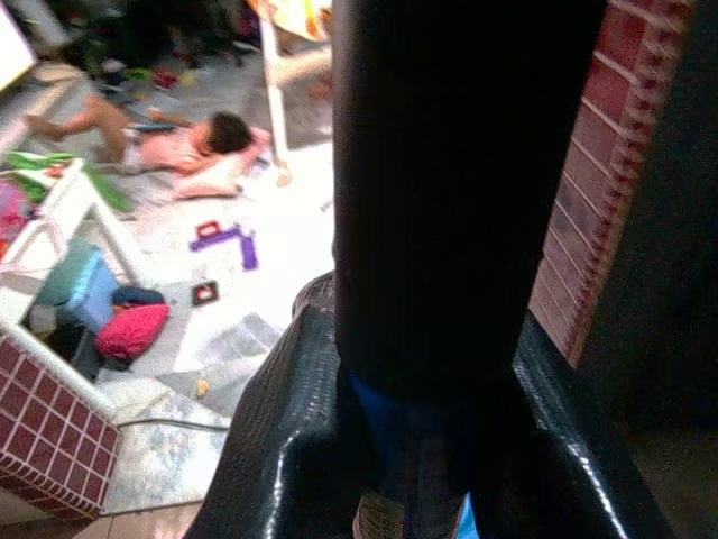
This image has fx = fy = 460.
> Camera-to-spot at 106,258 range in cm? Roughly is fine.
126
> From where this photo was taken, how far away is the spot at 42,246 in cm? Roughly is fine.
91
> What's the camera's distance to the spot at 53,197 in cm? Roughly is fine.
97
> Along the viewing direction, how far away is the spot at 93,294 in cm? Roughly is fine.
114
